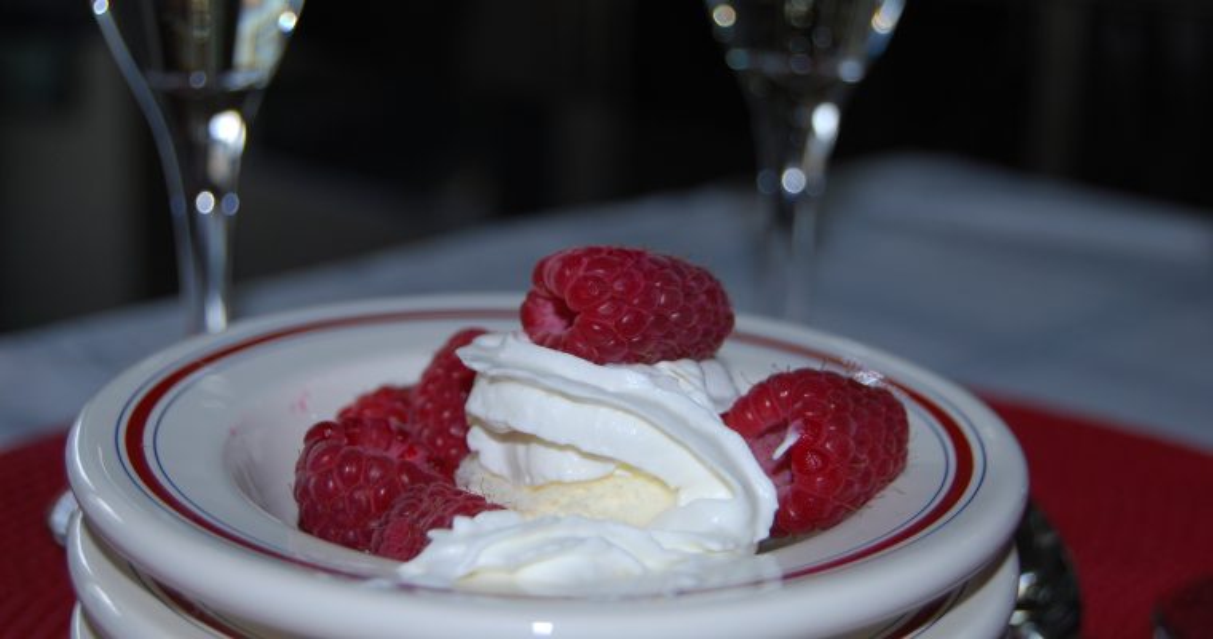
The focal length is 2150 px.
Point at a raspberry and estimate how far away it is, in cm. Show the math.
Location: (626, 305)
Edges: (527, 297), (731, 317)
Span in the image = √((731 − 527)² + (317 − 297)²) = 205 px
True span ≈ 2.8 cm
Depth = focal length × true span / span in the image = 2150 × 2.8 / 205 = 29.4 cm
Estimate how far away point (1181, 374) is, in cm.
46.3
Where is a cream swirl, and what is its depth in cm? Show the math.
Location: (602, 465)
Edges: (462, 475), (762, 472)
Span in the image = √((762 − 462)² + (475 − 472)²) = 300 px
True span ≈ 3.9 cm
Depth = focal length × true span / span in the image = 2150 × 3.9 / 300 = 27.9 cm
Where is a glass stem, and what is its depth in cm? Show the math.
Location: (790, 194)
Edges: (786, 317), (795, 96)
Span in the image = √((795 − 786)² + (317 − 96)²) = 221 px
True span ≈ 4.7 cm
Depth = focal length × true span / span in the image = 2150 × 4.7 / 221 = 45.7 cm
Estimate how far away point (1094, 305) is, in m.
0.512
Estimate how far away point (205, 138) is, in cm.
38.4
